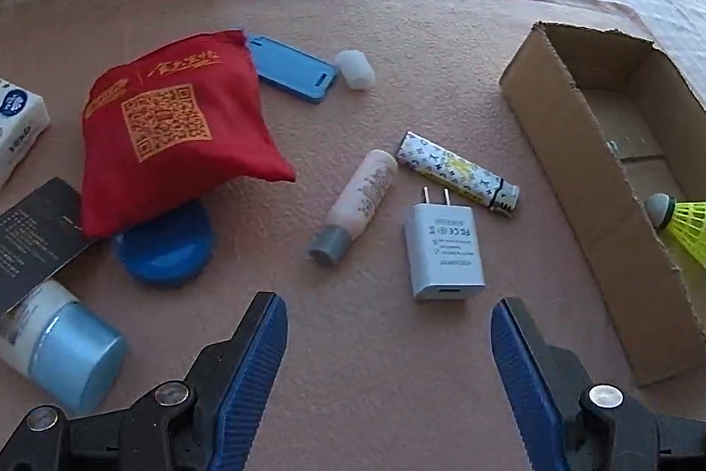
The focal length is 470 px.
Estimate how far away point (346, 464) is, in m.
0.182
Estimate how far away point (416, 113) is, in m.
0.314
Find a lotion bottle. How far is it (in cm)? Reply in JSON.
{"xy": [47, 339], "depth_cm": 14.4}
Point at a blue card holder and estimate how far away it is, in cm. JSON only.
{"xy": [293, 66], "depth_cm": 29.8}
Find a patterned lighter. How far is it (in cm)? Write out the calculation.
Pixel: (459, 176)
Edge pixels: (400, 145), (517, 205)
Apparent size = √((517 - 400)² + (205 - 145)²) = 131 px
Actual size ≈ 8.2 cm
Depth = focal length · actual size / apparent size = 470 · 8.2 / 131 = 29.4 cm
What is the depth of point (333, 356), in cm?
21.0
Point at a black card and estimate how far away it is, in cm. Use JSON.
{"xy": [10, 263], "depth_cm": 15.5}
